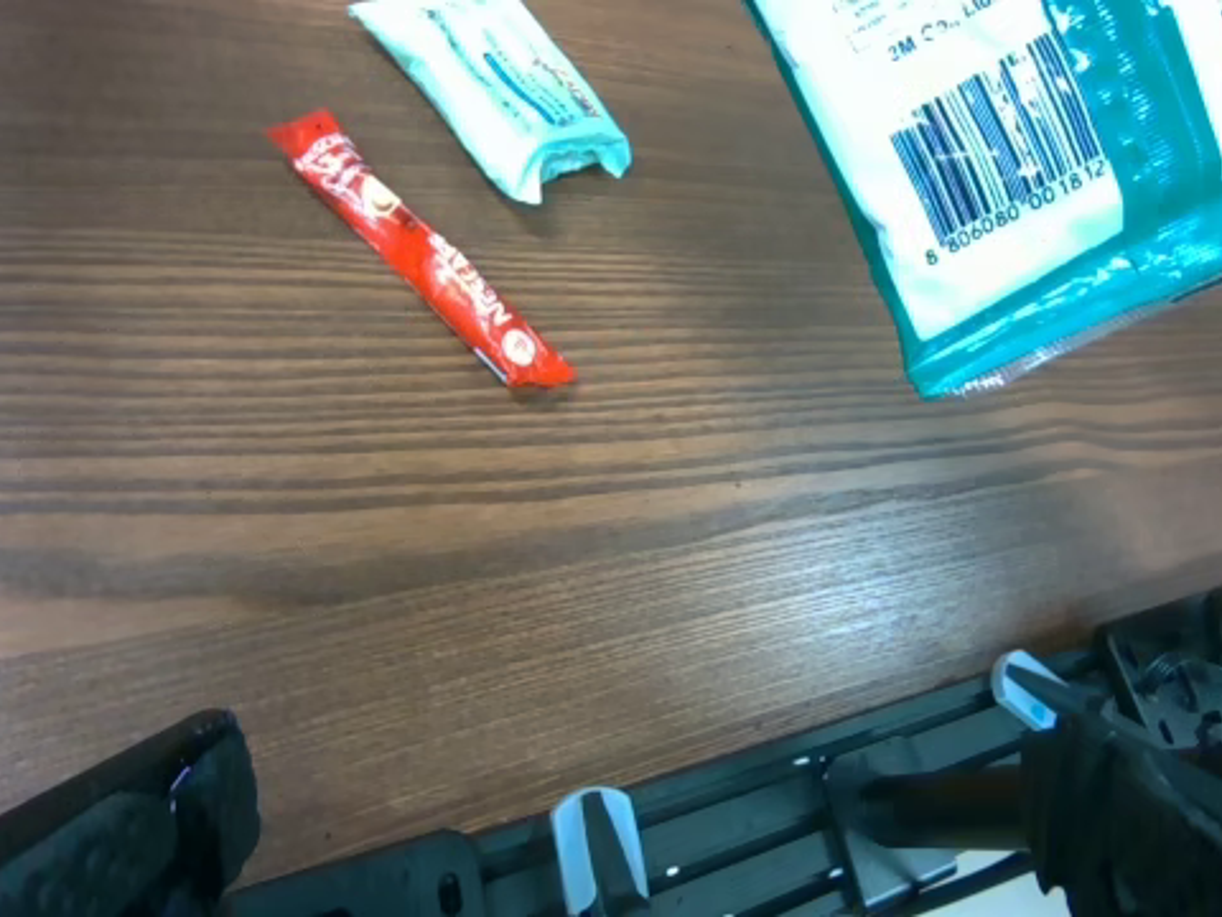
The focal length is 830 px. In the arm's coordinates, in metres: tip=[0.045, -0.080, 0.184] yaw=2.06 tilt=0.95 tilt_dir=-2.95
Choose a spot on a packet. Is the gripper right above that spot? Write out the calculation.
Packet: pixel (528, 365)
Going straight down, the gripper lands at: (406, 808)
Error right in the image ≈ 0.024 m
Error up in the image ≈ 0.164 m
Image right, in the arm's axes = (cos(yaw), sin(yaw)) = (cos(2.06), sin(2.06)) = (-0.470, 0.883)
Image up, in the arm's axes = (-sin(yaw), cos(yaw)) = (-0.883, -0.470)
Move = error right × image right + error up × image up = 0.024 × (-0.470, 0.883) + 0.164 × (-0.883, -0.470) = (-0.156, -0.056) m
New position = tip + move = (0.045, -0.080) + (-0.156, -0.056) = (-0.111, -0.136) m
Length of the move = √((-0.156)² + (-0.056)²) = 0.166 m
Lined up (within 0.02 m)? 0.166 ≥ 0.02, so no
